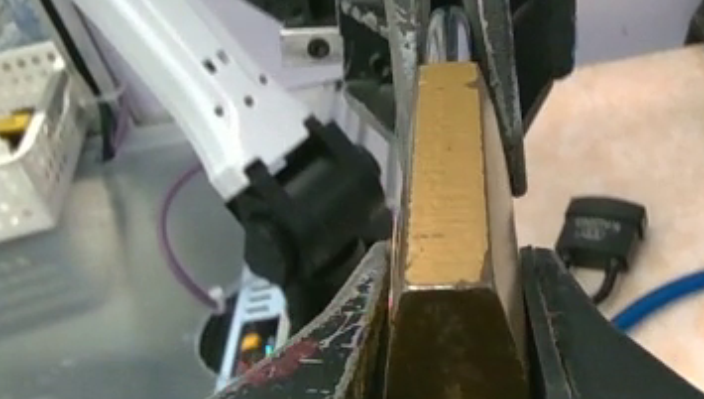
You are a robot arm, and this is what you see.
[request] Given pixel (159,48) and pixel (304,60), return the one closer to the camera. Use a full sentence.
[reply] Of pixel (159,48) and pixel (304,60), the lower depth value goes to pixel (304,60).
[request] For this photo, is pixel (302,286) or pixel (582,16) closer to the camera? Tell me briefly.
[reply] Depth-wise, of pixel (302,286) and pixel (582,16), the nearer is pixel (302,286).
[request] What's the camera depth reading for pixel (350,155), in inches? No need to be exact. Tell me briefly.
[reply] The picture puts pixel (350,155) at a depth of 21 inches.
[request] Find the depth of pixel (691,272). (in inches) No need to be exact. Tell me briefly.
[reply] Looking through the camera, pixel (691,272) is about 22 inches away.
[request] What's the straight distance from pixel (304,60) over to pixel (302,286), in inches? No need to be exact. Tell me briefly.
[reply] The distance separating pixel (304,60) and pixel (302,286) is roughly 13 inches.
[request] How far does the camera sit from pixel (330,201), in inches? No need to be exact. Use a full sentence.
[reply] In this image, the depth of pixel (330,201) is roughly 21 inches.
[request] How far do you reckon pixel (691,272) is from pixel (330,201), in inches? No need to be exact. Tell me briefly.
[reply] The distance separating pixel (691,272) and pixel (330,201) is roughly 10 inches.
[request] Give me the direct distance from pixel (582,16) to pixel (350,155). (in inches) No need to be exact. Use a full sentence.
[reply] In the real scene, pixel (582,16) and pixel (350,155) are separated by 14 inches, point to point.
